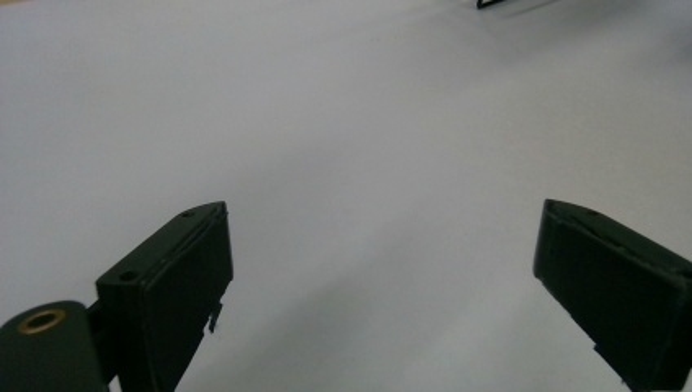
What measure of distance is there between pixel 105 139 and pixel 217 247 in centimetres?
14.7

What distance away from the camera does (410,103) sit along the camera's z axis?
0.226 metres

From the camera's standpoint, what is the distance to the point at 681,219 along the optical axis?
0.182 meters

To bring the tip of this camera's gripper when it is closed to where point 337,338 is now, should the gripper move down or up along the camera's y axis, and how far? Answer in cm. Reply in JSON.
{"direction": "down", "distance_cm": 4.8}

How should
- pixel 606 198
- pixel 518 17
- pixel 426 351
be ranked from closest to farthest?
pixel 426 351 → pixel 606 198 → pixel 518 17

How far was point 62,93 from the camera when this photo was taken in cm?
20.8

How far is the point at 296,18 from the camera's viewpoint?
0.282 meters

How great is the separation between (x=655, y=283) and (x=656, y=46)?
0.348 metres

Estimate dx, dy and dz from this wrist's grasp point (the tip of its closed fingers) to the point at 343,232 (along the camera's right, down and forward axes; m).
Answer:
(-0.011, 0.011, 0.051)

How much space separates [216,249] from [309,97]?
0.511 feet

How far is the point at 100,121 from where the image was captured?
196 millimetres

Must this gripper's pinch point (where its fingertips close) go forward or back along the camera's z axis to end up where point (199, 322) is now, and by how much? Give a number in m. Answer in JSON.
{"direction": "back", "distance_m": 0.034}

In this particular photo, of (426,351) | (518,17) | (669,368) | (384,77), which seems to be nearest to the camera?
(669,368)

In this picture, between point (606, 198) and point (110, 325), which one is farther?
point (606, 198)

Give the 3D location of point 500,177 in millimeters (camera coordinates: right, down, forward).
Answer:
(85, -10, 192)

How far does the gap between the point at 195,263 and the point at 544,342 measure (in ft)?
0.443

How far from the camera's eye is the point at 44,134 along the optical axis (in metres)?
0.188

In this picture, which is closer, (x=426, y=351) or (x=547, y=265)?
(x=547, y=265)

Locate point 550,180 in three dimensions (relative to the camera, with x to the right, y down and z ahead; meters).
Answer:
(0.113, -0.008, 0.193)

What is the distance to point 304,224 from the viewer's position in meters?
0.165

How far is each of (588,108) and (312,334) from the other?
0.765 feet

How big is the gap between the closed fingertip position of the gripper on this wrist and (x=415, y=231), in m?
0.060

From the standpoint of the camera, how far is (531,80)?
252 mm

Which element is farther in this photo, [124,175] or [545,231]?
[124,175]

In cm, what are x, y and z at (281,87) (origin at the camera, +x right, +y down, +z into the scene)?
(-4.0, -6.9, 22.6)

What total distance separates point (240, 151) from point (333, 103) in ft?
0.218

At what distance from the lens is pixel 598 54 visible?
0.283 metres
